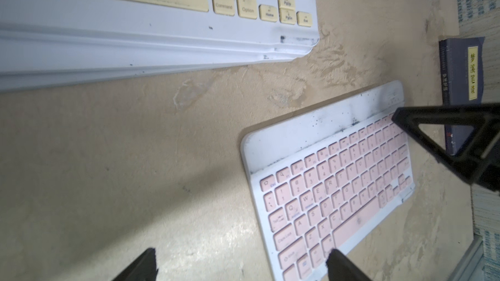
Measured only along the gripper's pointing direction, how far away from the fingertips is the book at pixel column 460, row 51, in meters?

0.262

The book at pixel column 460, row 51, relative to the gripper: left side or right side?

right

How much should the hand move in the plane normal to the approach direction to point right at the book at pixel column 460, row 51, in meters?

0.348 right; 0.070 up

